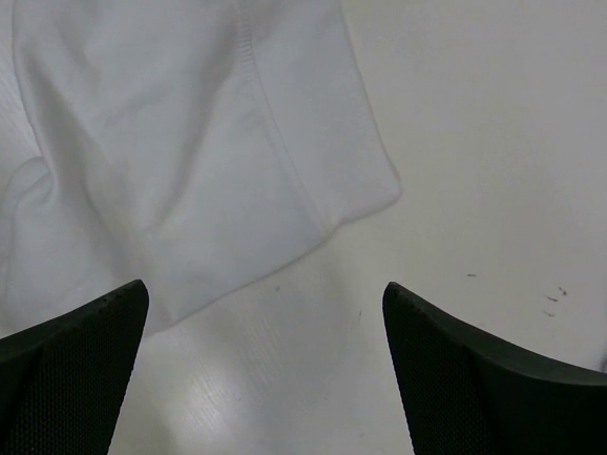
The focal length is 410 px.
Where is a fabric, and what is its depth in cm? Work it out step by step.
Location: (202, 120)
Endpoints: (23, 164), (390, 164)
Apparent size = 390 - 23 = 367 px
True size: about 26.3 cm
Depth = focal length * true size / apparent size = 410 * 26.3 / 367 = 29.4 cm
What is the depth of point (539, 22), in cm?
30.0
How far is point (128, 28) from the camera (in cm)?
25.6
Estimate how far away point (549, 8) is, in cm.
29.9
